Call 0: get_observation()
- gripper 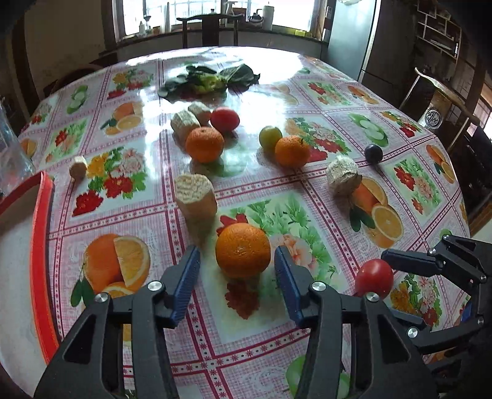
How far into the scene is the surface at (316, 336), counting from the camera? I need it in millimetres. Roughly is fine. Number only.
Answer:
50
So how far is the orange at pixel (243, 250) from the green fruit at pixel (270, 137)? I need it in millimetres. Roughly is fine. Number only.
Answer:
124
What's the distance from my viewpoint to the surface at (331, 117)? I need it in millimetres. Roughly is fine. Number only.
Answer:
249
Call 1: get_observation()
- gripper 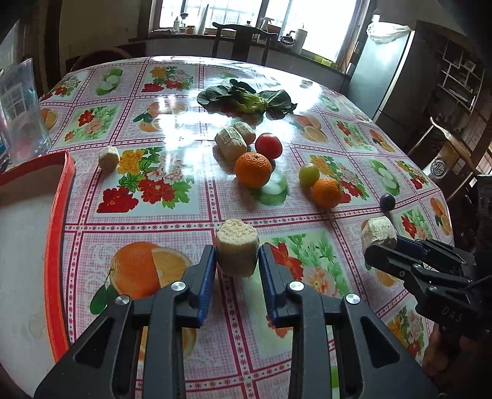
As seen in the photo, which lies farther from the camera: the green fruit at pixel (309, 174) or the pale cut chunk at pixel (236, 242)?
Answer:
green fruit
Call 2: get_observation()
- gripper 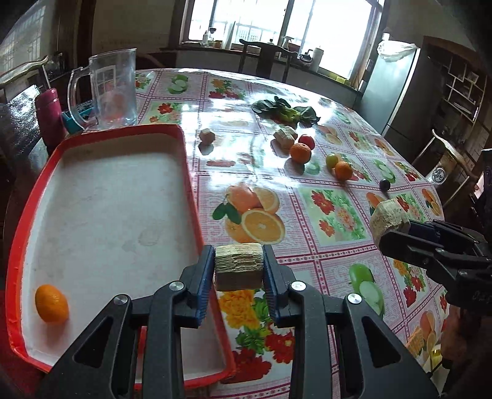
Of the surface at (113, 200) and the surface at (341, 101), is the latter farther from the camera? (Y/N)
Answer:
Y.
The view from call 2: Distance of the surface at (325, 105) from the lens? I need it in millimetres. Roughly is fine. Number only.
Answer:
507
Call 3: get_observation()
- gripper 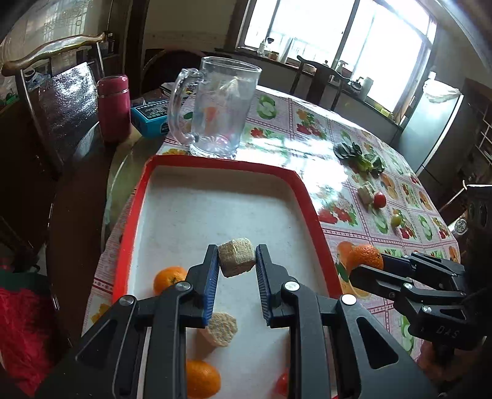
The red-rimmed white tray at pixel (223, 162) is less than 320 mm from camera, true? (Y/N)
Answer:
Y.
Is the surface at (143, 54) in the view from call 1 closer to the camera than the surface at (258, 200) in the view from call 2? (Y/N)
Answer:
N.
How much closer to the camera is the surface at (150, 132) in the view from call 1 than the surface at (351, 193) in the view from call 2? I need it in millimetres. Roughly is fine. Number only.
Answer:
61
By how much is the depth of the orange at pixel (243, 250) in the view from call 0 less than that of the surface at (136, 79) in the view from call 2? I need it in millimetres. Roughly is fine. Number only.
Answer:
242
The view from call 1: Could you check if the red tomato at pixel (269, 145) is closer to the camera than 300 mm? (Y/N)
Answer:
Y.
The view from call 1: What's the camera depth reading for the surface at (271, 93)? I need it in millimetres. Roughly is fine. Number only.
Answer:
317
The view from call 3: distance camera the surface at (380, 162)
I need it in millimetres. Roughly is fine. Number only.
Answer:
405
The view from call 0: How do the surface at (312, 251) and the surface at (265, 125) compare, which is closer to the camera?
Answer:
surface at (312, 251)
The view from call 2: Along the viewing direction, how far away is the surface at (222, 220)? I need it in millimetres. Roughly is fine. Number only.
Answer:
190
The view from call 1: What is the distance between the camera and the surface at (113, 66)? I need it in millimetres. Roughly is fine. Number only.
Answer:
257
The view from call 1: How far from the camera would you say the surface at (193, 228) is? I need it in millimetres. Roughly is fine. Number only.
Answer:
146
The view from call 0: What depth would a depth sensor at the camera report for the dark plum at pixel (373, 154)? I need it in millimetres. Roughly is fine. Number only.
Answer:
186
